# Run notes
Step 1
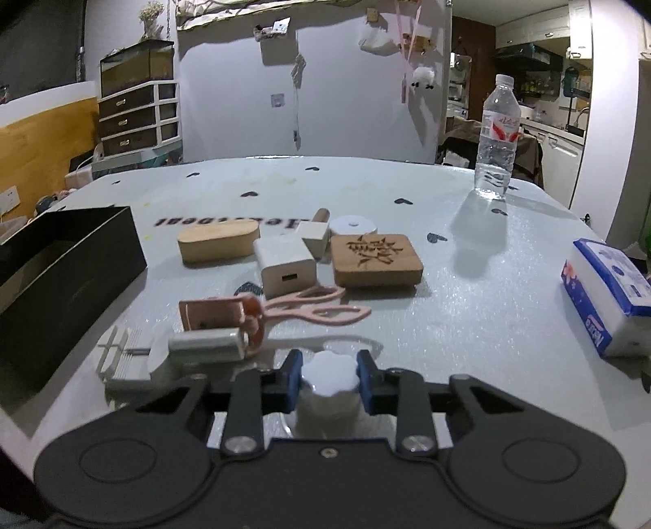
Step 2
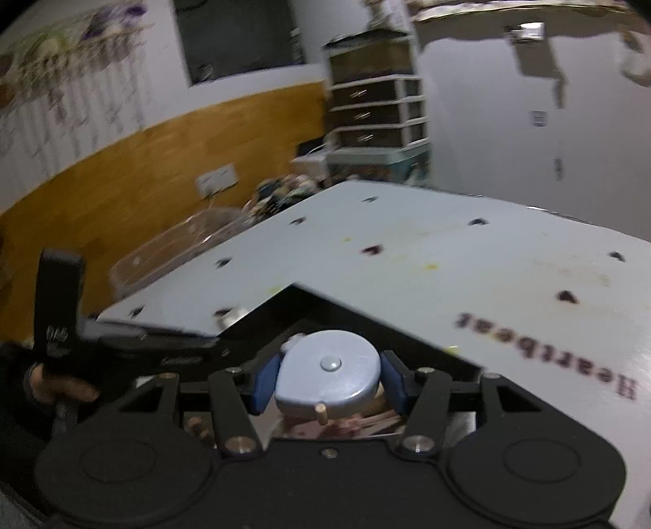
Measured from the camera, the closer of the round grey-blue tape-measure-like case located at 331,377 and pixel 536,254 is the round grey-blue tape-measure-like case located at 331,377.
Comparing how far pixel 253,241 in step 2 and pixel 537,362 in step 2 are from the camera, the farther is pixel 253,241 in step 2.
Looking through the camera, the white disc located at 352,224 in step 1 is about 318 mm away.
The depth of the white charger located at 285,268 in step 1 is 233 mm.
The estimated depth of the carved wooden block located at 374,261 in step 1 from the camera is 250 mm.
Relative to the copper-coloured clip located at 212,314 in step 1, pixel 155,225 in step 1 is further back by 182 mm.
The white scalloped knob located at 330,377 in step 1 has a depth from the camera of 122 mm.
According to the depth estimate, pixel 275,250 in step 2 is 525 mm from the camera.
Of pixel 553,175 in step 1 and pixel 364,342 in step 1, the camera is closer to pixel 364,342 in step 1.
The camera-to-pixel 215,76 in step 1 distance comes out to 1002 mm.
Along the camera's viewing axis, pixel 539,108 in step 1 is 2164 mm out.
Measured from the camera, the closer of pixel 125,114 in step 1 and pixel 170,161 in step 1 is pixel 125,114 in step 1.
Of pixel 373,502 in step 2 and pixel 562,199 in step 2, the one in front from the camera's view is pixel 373,502 in step 2.
